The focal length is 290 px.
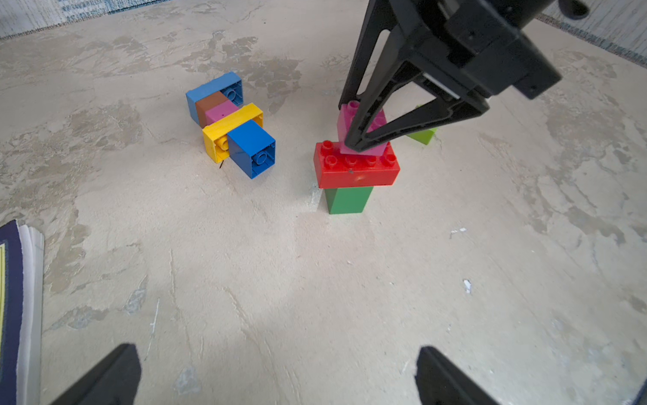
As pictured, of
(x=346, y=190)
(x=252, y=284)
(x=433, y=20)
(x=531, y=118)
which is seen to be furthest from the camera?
(x=531, y=118)

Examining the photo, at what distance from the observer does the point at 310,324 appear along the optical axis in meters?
0.213

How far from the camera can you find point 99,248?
0.707 ft

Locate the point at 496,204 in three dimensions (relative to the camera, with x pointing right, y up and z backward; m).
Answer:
(0.161, -0.001, -0.303)

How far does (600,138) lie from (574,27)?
314 mm

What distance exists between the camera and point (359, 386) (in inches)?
7.77

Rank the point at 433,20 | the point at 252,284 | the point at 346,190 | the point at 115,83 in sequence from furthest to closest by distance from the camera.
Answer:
the point at 115,83 → the point at 346,190 → the point at 252,284 → the point at 433,20

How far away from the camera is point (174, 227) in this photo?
0.775 ft

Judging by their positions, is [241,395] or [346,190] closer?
[241,395]

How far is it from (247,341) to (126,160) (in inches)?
8.11

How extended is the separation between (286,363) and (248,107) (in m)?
0.218

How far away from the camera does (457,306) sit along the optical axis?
0.239m

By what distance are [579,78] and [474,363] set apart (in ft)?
1.424

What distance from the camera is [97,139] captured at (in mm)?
275

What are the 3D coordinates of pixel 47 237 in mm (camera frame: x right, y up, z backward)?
(-233, -28, -213)

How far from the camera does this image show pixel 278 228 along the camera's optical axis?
250 millimetres

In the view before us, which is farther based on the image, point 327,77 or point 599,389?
point 327,77

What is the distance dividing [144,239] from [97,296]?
0.167ft

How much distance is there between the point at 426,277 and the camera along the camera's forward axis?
0.248 meters

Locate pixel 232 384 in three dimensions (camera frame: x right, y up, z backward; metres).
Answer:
(-0.060, -0.111, -0.184)

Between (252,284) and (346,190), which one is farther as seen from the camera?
(346,190)

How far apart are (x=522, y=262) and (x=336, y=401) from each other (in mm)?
190

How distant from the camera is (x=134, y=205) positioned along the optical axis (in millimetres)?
241
